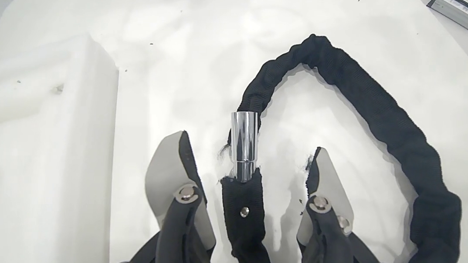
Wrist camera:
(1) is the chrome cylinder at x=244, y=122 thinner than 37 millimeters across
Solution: yes
